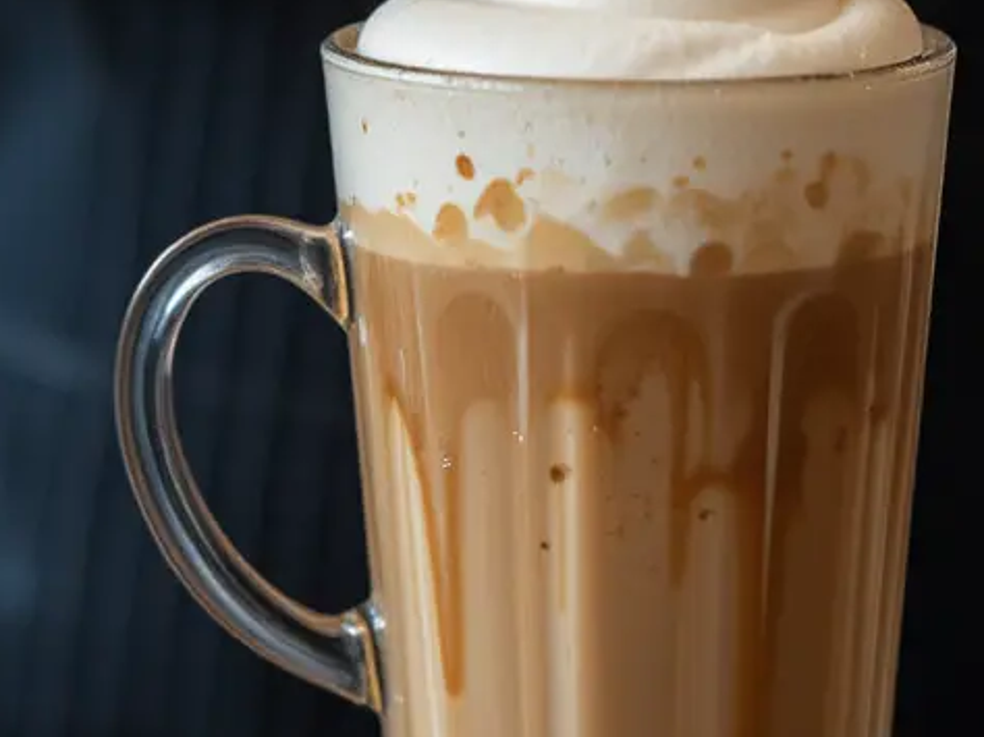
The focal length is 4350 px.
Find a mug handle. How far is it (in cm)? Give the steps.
Position in the image: (173, 472)
Edges: (194, 233), (275, 663)
Apparent size = √((275 - 194)² + (663 - 233)²) = 438 px
Real size ≈ 6.3 cm
Distance = focal length · real size / apparent size = 4350 · 6.3 / 438 = 62.6 cm
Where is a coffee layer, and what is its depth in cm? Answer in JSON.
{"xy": [636, 567], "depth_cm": 60.2}
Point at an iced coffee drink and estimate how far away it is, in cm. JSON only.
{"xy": [613, 430], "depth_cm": 59.8}
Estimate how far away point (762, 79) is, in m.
0.587
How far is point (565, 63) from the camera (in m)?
0.591
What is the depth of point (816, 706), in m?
0.619
